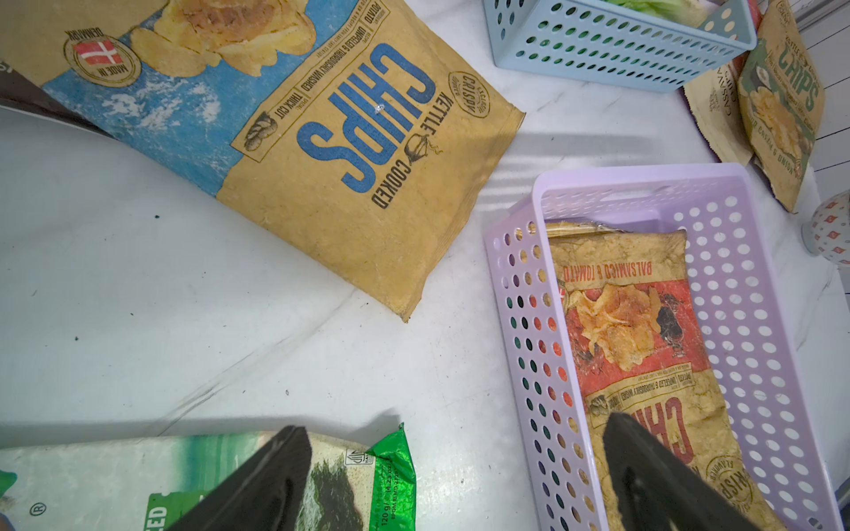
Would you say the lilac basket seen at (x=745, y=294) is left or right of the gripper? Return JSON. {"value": "right"}
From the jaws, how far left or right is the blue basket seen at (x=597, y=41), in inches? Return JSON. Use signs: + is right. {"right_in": 5.5}
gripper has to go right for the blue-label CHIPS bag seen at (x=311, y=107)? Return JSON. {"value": false}
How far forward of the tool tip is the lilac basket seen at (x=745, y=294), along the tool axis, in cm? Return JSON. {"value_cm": 17.5}
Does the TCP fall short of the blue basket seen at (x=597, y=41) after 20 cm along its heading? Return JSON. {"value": true}
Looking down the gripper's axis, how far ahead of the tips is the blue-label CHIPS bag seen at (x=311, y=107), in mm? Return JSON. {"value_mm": 156}
